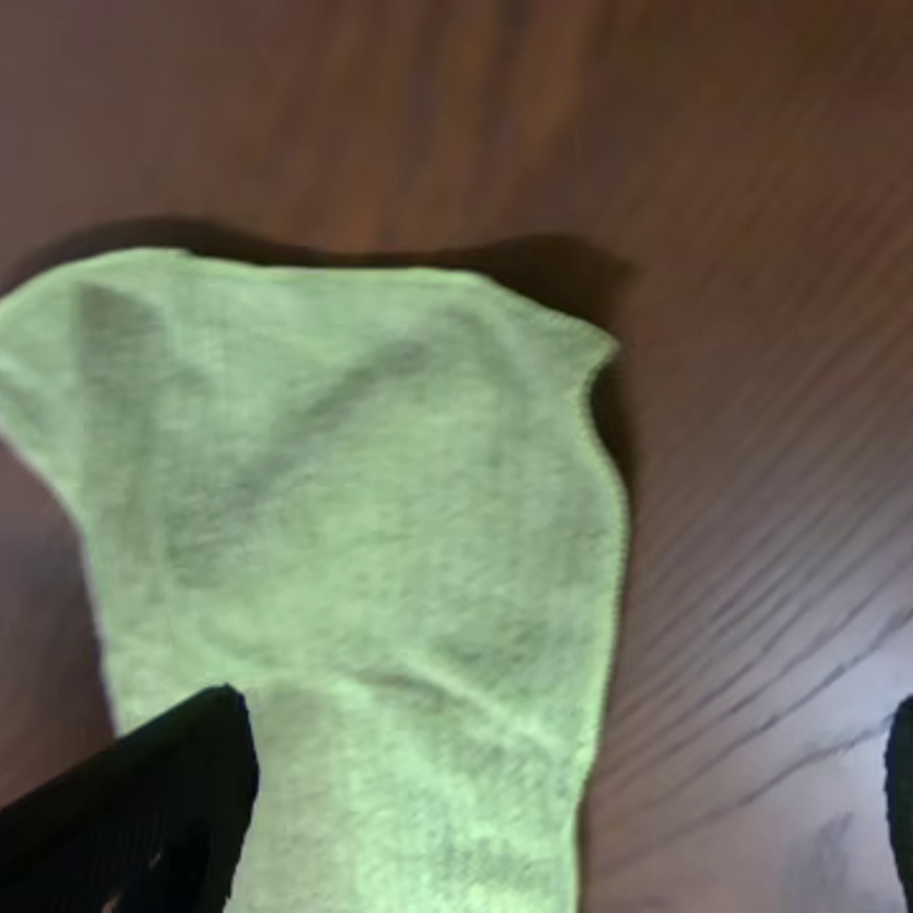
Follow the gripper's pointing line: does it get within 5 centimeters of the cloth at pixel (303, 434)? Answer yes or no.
No.

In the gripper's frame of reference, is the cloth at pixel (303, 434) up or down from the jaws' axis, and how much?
2.7 centimeters down.

